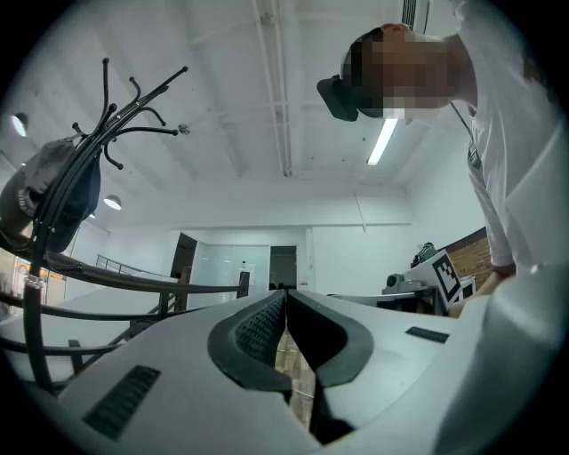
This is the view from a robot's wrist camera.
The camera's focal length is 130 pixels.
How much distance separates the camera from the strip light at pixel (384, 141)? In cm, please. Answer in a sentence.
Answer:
The strip light at pixel (384, 141) appears at a camera distance of 173 centimeters.
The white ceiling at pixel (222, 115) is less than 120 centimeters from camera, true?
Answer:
no
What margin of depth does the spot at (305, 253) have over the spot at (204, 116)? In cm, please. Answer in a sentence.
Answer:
The distance from the camera to the spot at (305, 253) minus the distance to the spot at (204, 116) comes out to 244 centimeters.
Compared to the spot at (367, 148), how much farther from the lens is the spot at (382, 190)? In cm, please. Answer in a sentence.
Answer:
Taking the spot at (367, 148) as the reference, the spot at (382, 190) is farther away by 54 centimeters.
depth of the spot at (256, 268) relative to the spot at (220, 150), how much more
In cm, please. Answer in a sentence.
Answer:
How much farther the spot at (256, 268) is than the spot at (220, 150) from the camera: 163 centimeters.
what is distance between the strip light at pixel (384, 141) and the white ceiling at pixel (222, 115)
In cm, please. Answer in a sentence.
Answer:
The white ceiling at pixel (222, 115) lies at a distance from the strip light at pixel (384, 141) of about 302 centimeters.
